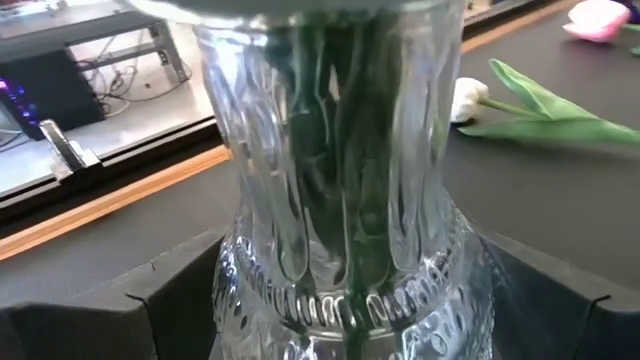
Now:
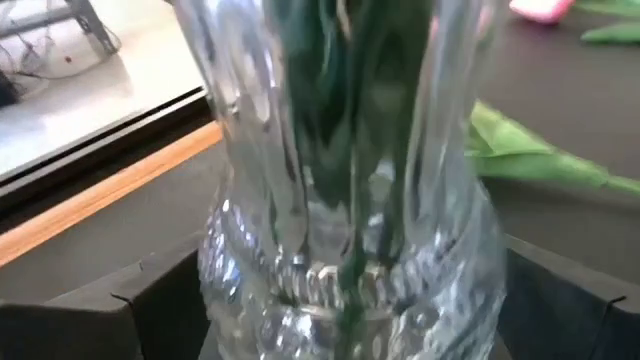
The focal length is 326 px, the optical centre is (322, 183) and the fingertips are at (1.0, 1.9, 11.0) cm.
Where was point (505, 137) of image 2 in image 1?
[559, 108]
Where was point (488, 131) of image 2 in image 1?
[545, 103]
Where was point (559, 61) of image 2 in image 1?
[608, 69]
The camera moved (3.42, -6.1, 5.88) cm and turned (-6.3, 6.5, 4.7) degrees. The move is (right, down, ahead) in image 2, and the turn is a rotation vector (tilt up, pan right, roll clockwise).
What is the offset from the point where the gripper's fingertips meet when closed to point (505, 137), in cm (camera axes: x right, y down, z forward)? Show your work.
Same point in image 1: (559, 108)
Lens distortion: small
Without the rotation = (559, 108) rotated by (6.3, -6.5, -4.7) degrees = (505, 59)
Parallax in y = 59 − 137 = -78 px
Pixels from centre = 59 − 183 = -124 px
Depth = (focal length × move down − pixels from centre × move ahead) ÷ parallax = (326 × (-6.1) − (-124) × 5.88) ÷ (-78) = (-1988.6 − (-729.12)) ÷ (-78) = -1259.48 ÷ (-78) = 16.1 cm
Right of the camera = (x − centre x) × depth ÷ focal length = (505 − 322) × 16.1 ÷ 326 = 9.0 cm
Down from the camera = (y − centre y) × depth ÷ focal length = (137 − 183) × 16.1 ÷ 326 = -2.3 cm
Offset = (right, down, depth) − fingertips = (9.0, -2.3, 16.1) − (1.0, 1.9, 11.0) = (8.0, -4.2, 5.1) cm
Is that point where the fingertips would close? no
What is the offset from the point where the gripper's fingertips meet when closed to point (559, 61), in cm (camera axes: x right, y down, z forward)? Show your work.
Same point in image 1: (608, 69)
Lens distortion: small
Without the rotation = (608, 69) rotated by (6.3, -6.5, -4.7) degrees = (549, 18)
Parallax in y = 18 − 61 = -43 px
Pixels from centre = 18 − 183 = -165 px
Depth = (focal length × move down − pixels from centre × move ahead) ÷ parallax = (326 × (-6.1) − (-165) × 5.88) ÷ (-43) = (-1988.6 − (-970.2)) ÷ (-43) = -1018.4 ÷ (-43) = 23.7 cm
Right of the camera ≈ 17.5 cm
Down from the camera ≈ -9.0 cm
Offset = (right, down, depth) − fingertips = (17.5, -9.0, 23.7) − (1.0, 1.9, 11.0) = (16.5, -10.9, 12.7) cm
Is that point where the fingertips would close? no
